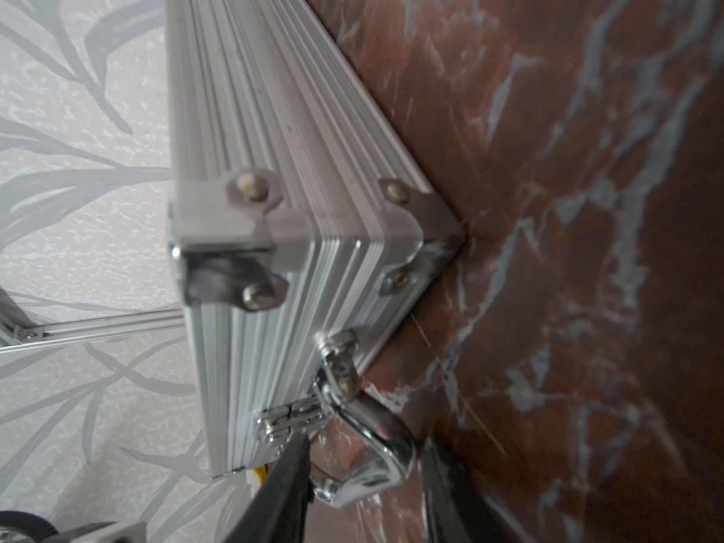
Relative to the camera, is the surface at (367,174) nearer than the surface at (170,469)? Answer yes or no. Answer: yes
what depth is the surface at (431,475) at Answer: 0.081 m
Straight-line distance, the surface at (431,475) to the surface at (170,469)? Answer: 0.715 m
